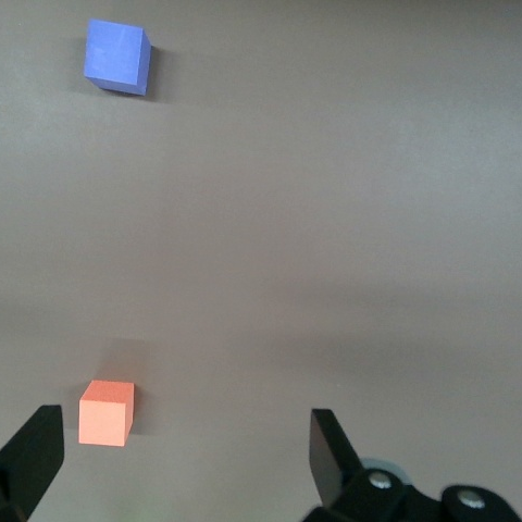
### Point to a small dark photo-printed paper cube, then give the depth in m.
No small dark photo-printed paper cube in view, so I can't say.

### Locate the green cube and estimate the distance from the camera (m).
I don't see a green cube.

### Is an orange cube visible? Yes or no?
yes

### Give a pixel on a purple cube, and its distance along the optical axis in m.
<117, 58>, 0.46 m

